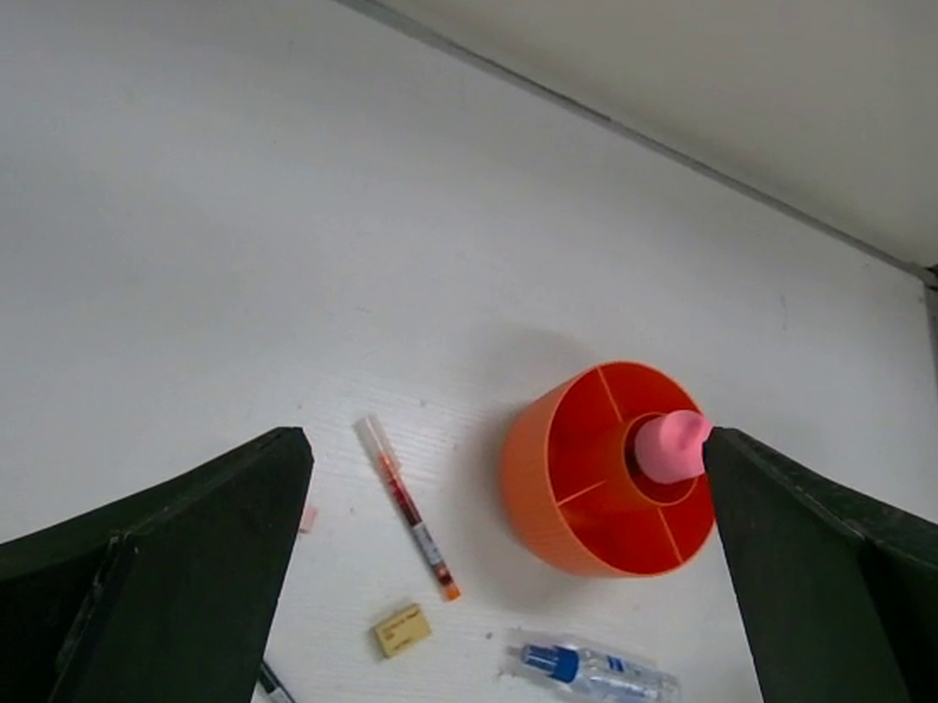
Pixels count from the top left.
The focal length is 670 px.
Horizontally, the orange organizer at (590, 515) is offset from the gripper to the right.
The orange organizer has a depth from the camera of 48.0 centimetres.
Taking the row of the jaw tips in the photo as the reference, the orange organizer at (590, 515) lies below it.
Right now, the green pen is 33.2 centimetres from the gripper tips.
